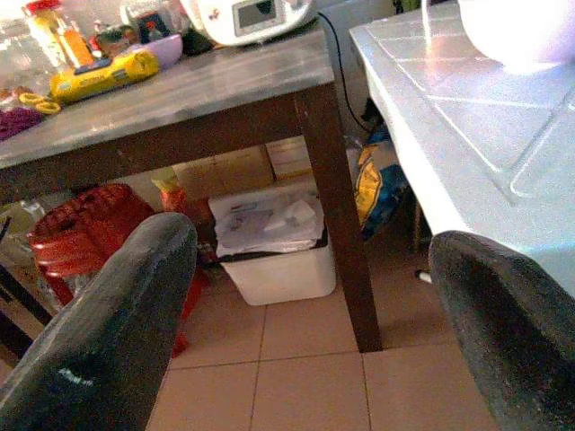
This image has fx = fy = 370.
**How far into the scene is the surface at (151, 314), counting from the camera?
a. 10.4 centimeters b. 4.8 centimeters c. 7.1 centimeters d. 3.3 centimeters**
c.

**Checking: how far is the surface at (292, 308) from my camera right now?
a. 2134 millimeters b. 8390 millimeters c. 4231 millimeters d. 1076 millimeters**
d.

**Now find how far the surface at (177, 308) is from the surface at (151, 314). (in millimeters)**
16 millimeters

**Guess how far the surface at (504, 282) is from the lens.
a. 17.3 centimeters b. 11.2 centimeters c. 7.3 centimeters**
c.

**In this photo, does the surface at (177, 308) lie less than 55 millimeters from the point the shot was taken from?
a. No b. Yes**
a.

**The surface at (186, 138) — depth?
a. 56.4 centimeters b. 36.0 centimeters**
a.

